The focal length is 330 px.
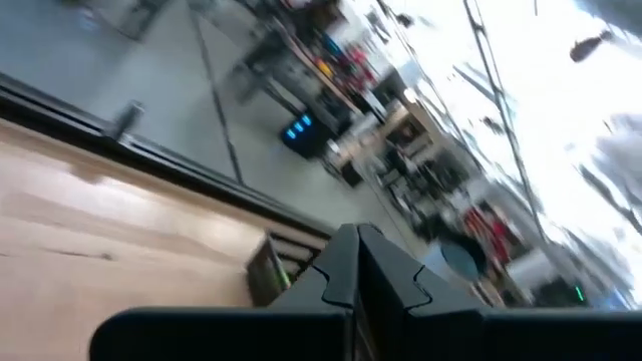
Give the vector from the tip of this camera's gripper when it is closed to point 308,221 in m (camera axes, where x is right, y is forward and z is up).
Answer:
(-0.035, 0.461, -0.048)

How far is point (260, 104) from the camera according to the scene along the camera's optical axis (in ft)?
12.564

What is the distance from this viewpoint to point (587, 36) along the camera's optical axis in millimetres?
2722

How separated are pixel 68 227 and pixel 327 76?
3.589 meters

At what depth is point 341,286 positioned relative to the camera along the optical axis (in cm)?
6.4

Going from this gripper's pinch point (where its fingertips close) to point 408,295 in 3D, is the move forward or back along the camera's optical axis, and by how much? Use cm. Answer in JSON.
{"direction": "back", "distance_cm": 4.9}

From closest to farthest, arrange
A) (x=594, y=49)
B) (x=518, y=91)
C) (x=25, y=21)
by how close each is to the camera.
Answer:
(x=25, y=21) < (x=594, y=49) < (x=518, y=91)

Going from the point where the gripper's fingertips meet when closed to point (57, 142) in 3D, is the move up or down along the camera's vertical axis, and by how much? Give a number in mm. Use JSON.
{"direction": "up", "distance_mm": 56}

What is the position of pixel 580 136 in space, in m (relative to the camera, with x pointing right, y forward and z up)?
(2.509, 3.129, 0.449)

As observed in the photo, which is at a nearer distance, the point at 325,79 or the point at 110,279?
the point at 110,279

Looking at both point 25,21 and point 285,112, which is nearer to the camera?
point 25,21

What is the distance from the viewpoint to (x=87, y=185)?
30.0 centimetres

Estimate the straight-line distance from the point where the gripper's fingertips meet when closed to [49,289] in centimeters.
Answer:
23.0

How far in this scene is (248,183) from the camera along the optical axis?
99.06 inches

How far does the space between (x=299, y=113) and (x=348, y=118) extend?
2.025 feet

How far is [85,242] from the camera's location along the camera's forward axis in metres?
0.261

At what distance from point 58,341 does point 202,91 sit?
3187 millimetres

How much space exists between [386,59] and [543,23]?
1534 millimetres

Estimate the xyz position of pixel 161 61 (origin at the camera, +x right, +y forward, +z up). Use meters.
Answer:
(-1.424, 2.836, 1.068)

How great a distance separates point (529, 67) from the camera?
318.2 cm

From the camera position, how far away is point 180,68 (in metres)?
3.034

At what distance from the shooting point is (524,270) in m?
3.488

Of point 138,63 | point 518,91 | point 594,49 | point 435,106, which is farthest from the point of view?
point 435,106

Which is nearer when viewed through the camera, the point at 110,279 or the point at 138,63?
the point at 110,279

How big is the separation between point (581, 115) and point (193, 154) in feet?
11.346

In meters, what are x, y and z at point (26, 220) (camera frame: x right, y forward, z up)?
(-0.220, 0.238, -0.028)

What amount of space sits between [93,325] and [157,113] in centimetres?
230.2
